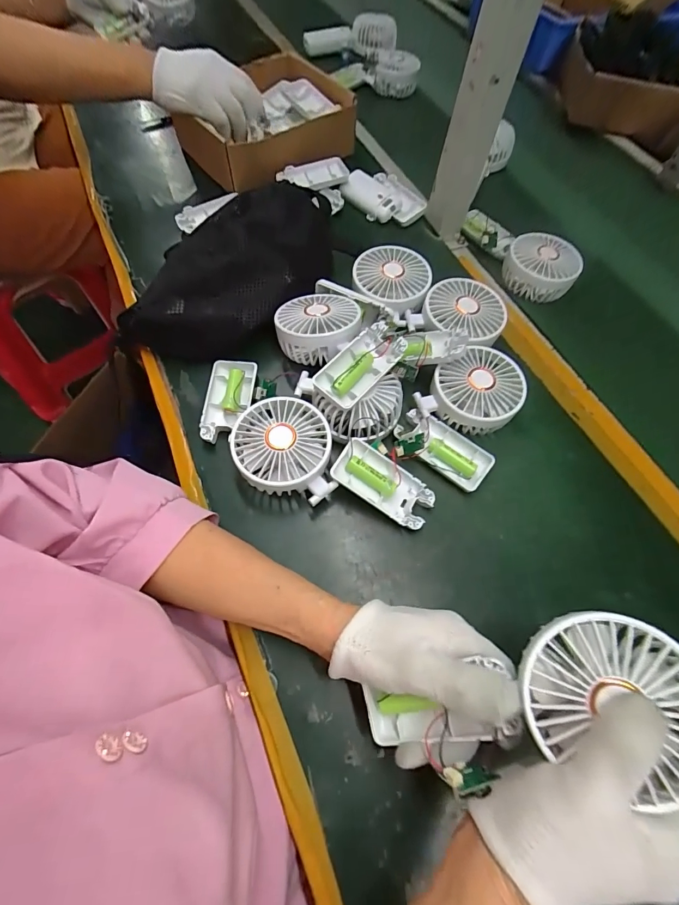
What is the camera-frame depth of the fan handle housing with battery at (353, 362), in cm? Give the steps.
Opposite edges: (332, 401), (402, 336)
True size parallel to the image plane ≈ 9.0 cm
Size in the image = sqrt((402 - 332)^2 + (401 - 336)^2) = 96 px
Focal length ≈ 410 px
Distance from the camera = focal length * true size / size in the image = 410 * 9.0 / 96 = 38.4 cm
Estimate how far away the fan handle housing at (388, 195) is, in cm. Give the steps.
Opposite edges: (350, 173), (414, 222)
True size parallel to the image plane ≈ 11.3 cm
Size in the image = sqrt((414 - 350)^2 + (222 - 173)^2) = 81 px
Distance from the camera = focal length * true size / size in the image = 410 * 11.3 / 81 = 57.2 cm
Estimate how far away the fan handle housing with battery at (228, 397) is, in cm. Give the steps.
Opposite edges: (232, 360), (213, 444)
True size parallel to the image plane ≈ 8.7 cm
Size in the image = sqrt((232 - 213)^2 + (444 - 360)^2) = 86 px
Distance from the camera = focal length * true size / size in the image = 410 * 8.7 / 86 = 41.5 cm
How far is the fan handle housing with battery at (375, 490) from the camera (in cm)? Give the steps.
Opposite edges: (334, 461), (424, 521)
True size parallel to the image plane ≈ 9.8 cm
Size in the image = sqrt((424 - 334)^2 + (521 - 461)^2) = 108 px
Distance from the camera = focal length * true size / size in the image = 410 * 9.8 / 108 = 37.2 cm
